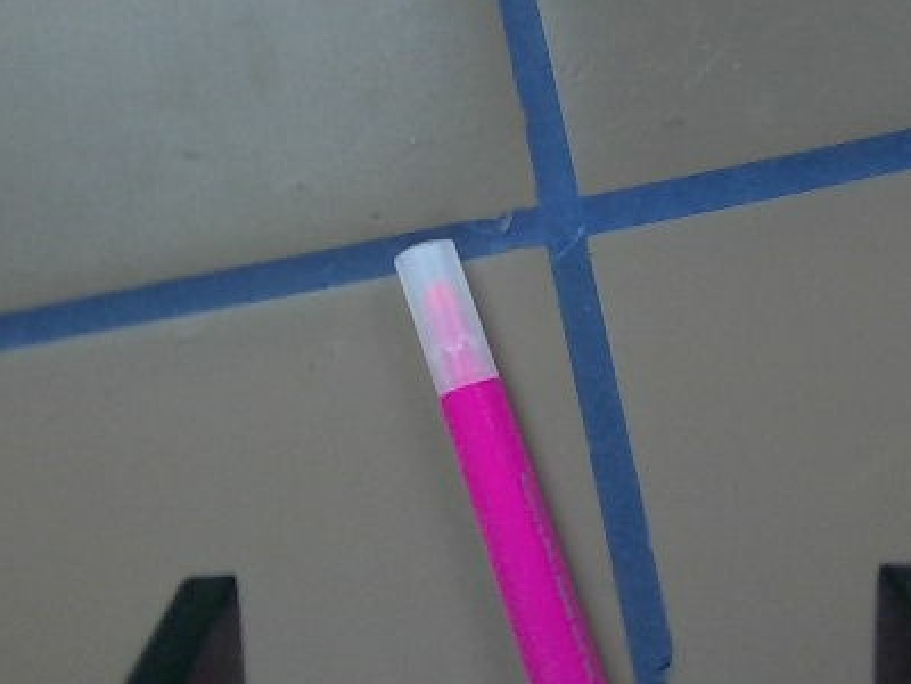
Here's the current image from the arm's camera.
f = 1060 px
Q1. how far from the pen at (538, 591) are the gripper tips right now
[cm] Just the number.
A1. 8.1

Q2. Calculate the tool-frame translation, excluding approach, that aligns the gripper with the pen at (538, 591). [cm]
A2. right by 0.2 and down by 3.4

